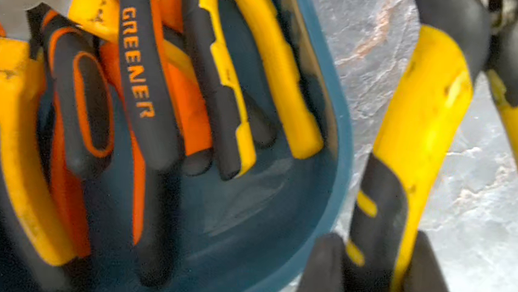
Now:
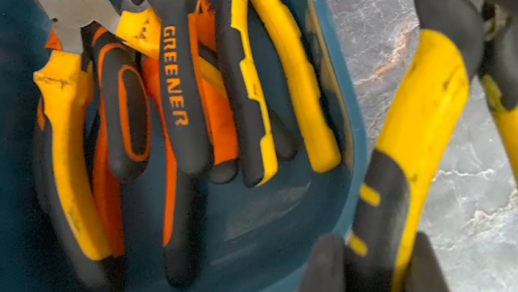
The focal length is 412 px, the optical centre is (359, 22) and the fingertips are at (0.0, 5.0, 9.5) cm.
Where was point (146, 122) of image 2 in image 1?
[108, 113]
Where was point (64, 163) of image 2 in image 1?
[15, 162]
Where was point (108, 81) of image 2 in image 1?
[62, 70]
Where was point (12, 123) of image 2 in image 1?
out of view
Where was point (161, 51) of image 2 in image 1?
[121, 35]
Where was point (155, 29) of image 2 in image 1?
[113, 11]
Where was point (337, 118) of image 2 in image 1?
[318, 101]
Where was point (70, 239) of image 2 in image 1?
[26, 245]
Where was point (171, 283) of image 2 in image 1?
[144, 283]
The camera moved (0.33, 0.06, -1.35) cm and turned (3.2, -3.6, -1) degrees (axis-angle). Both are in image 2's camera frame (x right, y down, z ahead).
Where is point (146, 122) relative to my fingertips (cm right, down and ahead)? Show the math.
Same point in image 1: (108, 113)
Lens distortion: small
Without the rotation = (108, 113) rotated by (-3.2, 3.6, 1) degrees = (137, 130)
Parallax in x = 137 - 146 = -9 px, too small to triangulate
Depth ≈ 19.5 cm
Right of the camera ≈ -10.1 cm
Down from the camera ≈ 4.4 cm
From the fingertips = (right, down, depth) - fingertips = (-10.1, 4.4, 19.5) - (0.0, 5.0, 9.5) = (-10.1, -0.6, 10.0) cm
Is that point where the fingertips would close? no
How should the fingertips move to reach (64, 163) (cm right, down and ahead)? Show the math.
Same point in image 1: (15, 162)
Lens distortion: small
Without the rotation = (15, 162) rotated by (-3.2, 3.6, 1) degrees = (48, 175)
Parallax in x = 48 - 64 = -16 px
Pixels from centre = 48 - 359 = -311 px
Depth = (focal length * move right - pixels from centre * move ahead) / parallax = (412 * 0.33 - (-311) * (-1.35)) / (-16) = (135.96 - 419.85) / (-16) = -283.89 / (-16) = 17.7 cm
Right of the camera ≈ -12.7 cm
Down from the camera ≈ 5.7 cm
From the fingertips = (right, down, depth) - fingertips = (-12.7, 5.7, 17.7) - (0.0, 5.0, 9.5) = (-12.7, 0.7, 8.2) cm
Is that point where the fingertips would close? no
